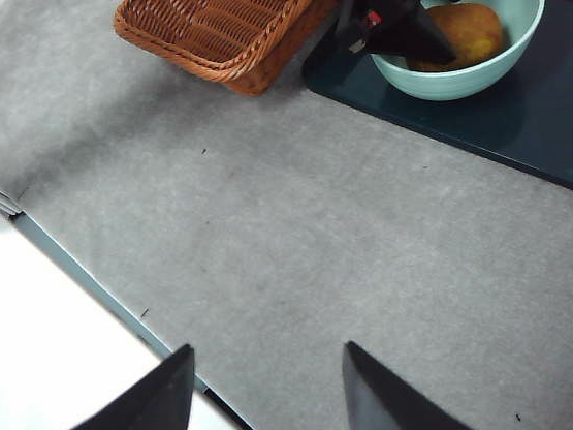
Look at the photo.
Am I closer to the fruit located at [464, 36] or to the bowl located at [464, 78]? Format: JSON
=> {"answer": "bowl"}
